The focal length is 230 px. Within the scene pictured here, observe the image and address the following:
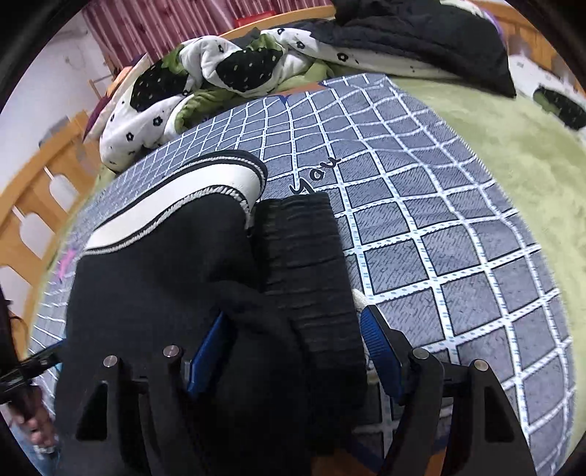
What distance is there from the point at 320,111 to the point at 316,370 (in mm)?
339

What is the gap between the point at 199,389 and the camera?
2.42 inches

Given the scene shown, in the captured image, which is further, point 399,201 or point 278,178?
point 278,178

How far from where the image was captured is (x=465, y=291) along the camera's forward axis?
0.108 meters

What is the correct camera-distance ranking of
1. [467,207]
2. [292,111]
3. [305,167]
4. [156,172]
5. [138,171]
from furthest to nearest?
[138,171], [156,172], [292,111], [305,167], [467,207]

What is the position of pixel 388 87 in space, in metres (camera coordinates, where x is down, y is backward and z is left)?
(-0.254, -0.267, -0.143)

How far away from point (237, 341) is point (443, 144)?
0.865ft

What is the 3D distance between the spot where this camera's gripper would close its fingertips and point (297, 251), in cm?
3.6

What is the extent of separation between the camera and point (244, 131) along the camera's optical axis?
0.337m

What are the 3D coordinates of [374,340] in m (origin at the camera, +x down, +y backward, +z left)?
(0.041, -0.091, -0.034)

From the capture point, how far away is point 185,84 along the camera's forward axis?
1.299 ft

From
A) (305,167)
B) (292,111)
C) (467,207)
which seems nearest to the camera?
(467,207)

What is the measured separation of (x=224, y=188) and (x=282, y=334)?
0.311 feet

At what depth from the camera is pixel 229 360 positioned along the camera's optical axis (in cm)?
8.9

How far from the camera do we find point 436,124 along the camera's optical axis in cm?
20.8

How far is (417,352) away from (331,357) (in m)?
0.044

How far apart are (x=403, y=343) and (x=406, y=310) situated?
0.156 ft

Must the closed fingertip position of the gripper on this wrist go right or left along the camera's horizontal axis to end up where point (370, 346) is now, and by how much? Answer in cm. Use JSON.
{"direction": "right", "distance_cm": 3.3}

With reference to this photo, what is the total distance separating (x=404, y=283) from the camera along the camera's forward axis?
0.417 ft

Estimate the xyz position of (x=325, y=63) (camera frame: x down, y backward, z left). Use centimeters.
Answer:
(-46.0, -41.8, -6.8)

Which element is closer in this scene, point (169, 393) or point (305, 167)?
point (169, 393)

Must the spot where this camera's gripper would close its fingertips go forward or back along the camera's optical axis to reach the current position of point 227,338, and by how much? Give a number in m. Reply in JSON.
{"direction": "back", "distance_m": 0.033}

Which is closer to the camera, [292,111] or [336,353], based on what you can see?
[336,353]

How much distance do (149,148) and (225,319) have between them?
0.625 metres

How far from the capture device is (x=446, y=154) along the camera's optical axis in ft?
0.595

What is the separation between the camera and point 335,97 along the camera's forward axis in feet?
0.987

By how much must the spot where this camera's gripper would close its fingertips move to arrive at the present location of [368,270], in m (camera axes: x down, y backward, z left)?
(-0.023, -0.013, -0.045)
